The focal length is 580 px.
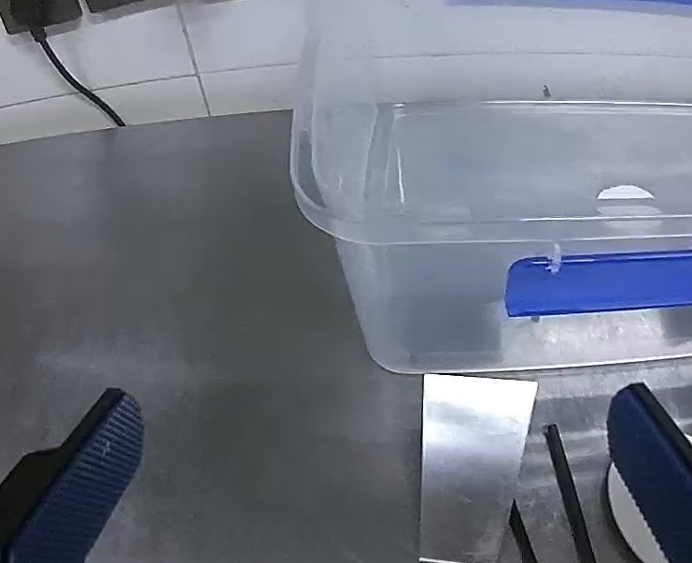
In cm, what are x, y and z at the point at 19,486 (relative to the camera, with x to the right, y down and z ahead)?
(-5.4, 3.4, 7.9)

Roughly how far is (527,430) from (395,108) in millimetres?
311

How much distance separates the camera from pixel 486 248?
20.6 centimetres

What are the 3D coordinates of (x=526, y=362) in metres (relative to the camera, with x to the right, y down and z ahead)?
(0.098, 0.045, 0.304)

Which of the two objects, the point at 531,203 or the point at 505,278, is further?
the point at 531,203

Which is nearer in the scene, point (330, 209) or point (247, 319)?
point (330, 209)

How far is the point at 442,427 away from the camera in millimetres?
290

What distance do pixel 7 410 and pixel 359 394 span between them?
234 mm

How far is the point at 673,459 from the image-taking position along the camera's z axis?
3.29 inches

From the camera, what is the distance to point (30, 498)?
0.253 ft

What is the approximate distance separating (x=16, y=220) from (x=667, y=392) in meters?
0.518

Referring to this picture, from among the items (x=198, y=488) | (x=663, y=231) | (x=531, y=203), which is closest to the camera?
(x=663, y=231)

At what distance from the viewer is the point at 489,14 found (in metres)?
0.424

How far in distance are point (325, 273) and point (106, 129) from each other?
309 mm

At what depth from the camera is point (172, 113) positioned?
516 millimetres

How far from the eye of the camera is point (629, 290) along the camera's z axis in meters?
0.211

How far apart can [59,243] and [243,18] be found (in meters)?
0.239

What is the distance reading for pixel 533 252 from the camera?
0.205m

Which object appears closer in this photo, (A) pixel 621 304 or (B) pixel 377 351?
(A) pixel 621 304

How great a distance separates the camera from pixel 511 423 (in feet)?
0.936

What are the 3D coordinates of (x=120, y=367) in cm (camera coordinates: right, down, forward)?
(-14.3, 5.6, 34.4)

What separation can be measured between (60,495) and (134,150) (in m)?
0.464

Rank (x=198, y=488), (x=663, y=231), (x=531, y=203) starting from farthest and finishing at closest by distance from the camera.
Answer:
1. (x=531, y=203)
2. (x=198, y=488)
3. (x=663, y=231)
